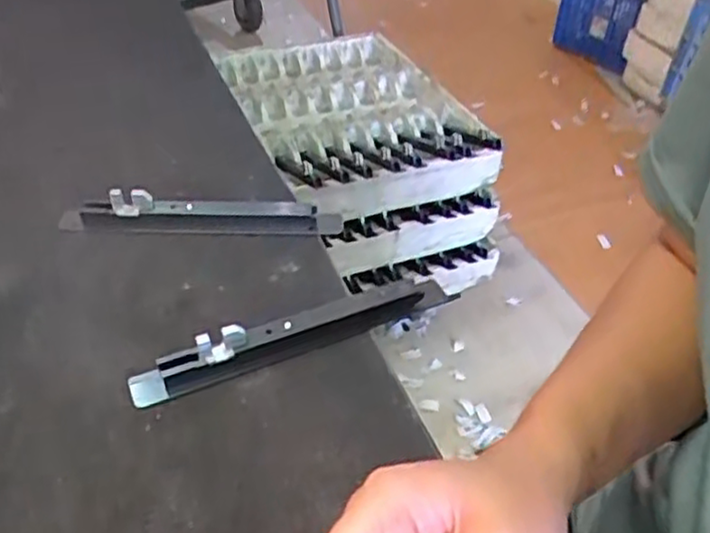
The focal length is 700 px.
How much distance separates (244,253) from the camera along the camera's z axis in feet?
1.670

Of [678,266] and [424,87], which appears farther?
[424,87]

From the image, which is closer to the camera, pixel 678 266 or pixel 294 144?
pixel 678 266

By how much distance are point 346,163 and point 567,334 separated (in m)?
0.654

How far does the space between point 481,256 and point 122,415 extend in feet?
3.093

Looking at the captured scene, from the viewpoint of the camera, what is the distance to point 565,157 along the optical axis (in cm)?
191.2

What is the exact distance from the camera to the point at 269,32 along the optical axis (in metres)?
2.676

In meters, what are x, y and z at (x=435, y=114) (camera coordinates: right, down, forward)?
(0.147, -0.276, 1.275)

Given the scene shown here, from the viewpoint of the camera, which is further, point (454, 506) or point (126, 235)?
point (126, 235)

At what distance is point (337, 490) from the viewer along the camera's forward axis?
0.377 meters

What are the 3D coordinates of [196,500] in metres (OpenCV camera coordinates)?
(-0.083, 0.122, 0.368)

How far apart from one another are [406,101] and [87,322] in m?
1.002

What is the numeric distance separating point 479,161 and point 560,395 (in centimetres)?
84.4

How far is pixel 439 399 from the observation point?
128.4cm

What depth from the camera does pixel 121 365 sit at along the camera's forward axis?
0.432m

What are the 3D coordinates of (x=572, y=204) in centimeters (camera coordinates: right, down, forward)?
(54.5, -15.5, 176.5)

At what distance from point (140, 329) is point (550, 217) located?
1.419 m

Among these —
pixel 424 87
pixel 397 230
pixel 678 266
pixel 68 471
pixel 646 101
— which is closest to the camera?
pixel 68 471

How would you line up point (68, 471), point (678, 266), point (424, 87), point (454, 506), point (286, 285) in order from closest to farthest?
1. point (454, 506)
2. point (68, 471)
3. point (678, 266)
4. point (286, 285)
5. point (424, 87)

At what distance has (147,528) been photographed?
35.6 cm

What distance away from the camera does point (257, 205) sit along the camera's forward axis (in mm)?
527

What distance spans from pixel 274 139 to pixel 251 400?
2.783 ft

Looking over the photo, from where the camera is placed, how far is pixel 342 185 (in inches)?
42.50
